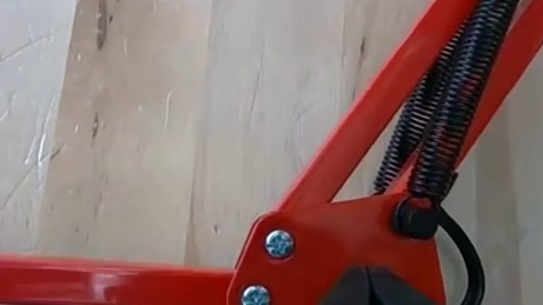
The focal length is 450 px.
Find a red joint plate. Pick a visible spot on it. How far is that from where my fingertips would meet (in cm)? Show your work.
Where the fingertips would meet: at (370, 288), depth ≈ 11.0 cm
Red joint plate: at (346, 238), depth ≈ 10.9 cm
Forward = object depth - fingertip depth = 10.9 - 11.0 = -0.1 cm
Right of the fingertips ≈ -0.6 cm
Down from the fingertips ≈ -1.2 cm
Straight-line distance = √(forward² + right² + down²) = √((-0.1)² + (-0.6)² + (-1.2)²) = 1.3 cm
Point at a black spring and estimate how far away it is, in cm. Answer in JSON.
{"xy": [474, 53], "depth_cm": 10.9}
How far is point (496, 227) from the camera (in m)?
0.137
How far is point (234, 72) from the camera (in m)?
0.139
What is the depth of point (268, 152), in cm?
13.6
